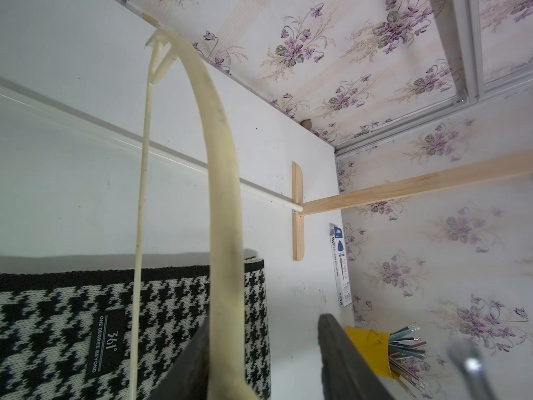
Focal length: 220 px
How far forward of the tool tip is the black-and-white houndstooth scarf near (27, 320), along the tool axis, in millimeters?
68mm
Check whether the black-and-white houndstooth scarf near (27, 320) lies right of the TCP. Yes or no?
no
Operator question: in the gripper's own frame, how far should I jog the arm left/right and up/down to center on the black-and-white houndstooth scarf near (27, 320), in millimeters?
left: 215mm / down: 92mm
